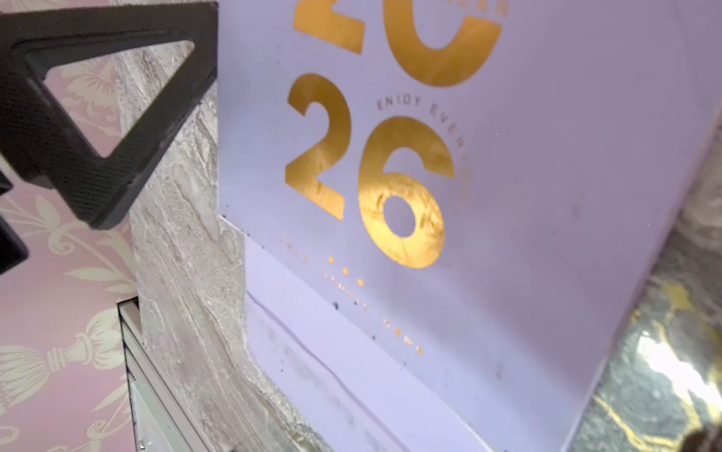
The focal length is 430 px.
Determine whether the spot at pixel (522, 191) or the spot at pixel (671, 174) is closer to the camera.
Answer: The spot at pixel (671, 174)
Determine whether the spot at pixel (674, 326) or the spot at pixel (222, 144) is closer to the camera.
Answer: The spot at pixel (674, 326)
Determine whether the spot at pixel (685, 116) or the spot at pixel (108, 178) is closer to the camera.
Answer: The spot at pixel (685, 116)
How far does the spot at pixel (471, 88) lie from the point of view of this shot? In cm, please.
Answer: 10.1 cm
